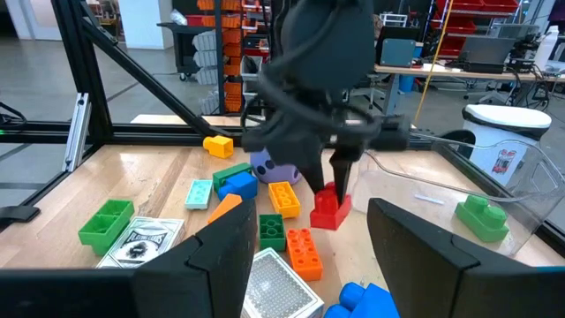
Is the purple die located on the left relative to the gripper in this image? Yes.
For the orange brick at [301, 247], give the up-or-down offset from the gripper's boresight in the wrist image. 15.8 centimetres down.
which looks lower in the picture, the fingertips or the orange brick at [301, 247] The orange brick at [301, 247].
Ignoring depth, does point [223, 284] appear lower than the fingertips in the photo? Yes.
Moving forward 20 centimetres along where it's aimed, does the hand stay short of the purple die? Yes.
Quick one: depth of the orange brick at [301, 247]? 33.4 centimetres.
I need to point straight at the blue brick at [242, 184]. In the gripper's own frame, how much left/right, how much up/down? 7.4 centimetres left, then 12.9 centimetres down.
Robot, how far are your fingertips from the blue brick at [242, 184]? 32.9 centimetres.
